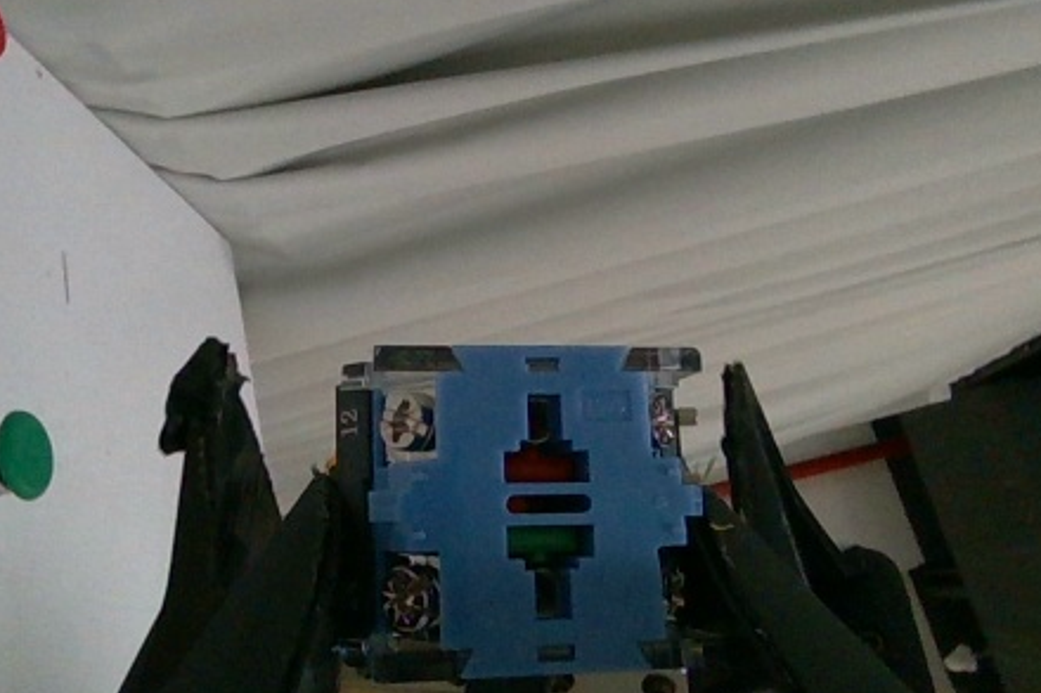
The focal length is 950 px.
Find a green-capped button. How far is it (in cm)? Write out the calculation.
Position in the image: (22, 445)
Endpoints: (23, 412), (23, 497)
Size in the image = 497 - 412 = 85 px
Actual size ≈ 3.6 cm
Distance from the camera = focal length * actual size / size in the image = 950 * 3.6 / 85 = 40.2 cm
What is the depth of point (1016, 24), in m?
0.759
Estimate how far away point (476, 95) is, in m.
0.724
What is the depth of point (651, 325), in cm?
122.2
